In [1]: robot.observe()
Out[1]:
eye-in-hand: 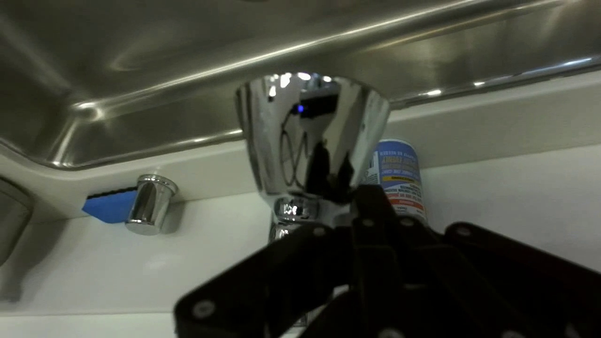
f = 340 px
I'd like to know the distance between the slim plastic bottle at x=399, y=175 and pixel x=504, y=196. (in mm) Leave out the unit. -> 115
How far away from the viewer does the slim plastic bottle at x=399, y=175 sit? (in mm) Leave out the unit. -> 337
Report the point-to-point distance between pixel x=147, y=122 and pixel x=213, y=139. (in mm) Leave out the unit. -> 121
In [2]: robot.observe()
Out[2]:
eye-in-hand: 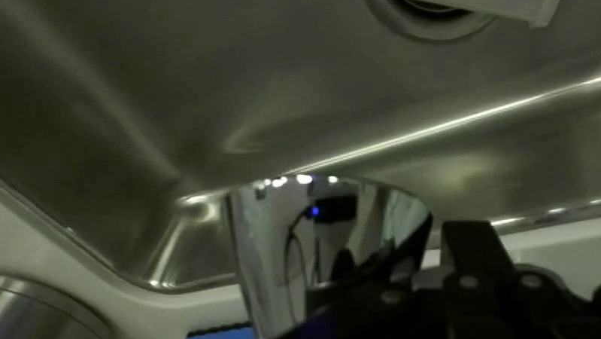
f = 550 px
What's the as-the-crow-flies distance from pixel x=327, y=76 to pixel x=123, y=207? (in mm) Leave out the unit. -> 244
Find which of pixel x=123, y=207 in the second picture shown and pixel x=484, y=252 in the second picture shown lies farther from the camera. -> pixel x=123, y=207 in the second picture shown
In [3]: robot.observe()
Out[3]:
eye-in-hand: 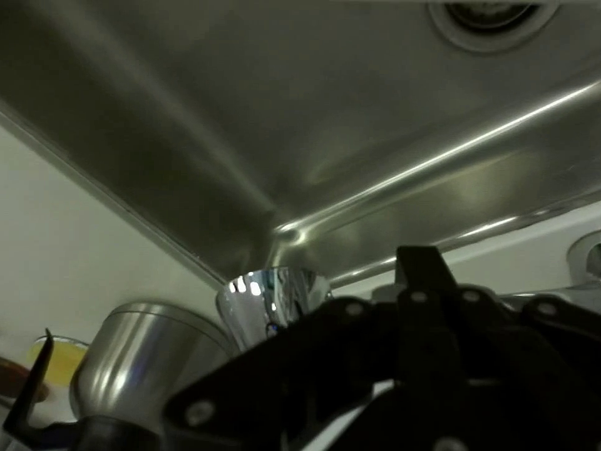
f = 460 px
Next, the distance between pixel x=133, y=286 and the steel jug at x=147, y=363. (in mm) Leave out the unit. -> 90
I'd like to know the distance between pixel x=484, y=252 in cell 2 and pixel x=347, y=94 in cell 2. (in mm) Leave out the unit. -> 344
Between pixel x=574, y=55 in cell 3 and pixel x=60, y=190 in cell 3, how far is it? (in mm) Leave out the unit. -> 481
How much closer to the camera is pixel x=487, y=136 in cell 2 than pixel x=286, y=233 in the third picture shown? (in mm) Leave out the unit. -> 153
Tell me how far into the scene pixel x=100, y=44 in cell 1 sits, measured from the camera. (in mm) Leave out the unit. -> 450
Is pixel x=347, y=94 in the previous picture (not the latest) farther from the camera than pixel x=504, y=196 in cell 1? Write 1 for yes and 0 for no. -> 1
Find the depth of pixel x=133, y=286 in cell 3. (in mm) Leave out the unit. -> 548
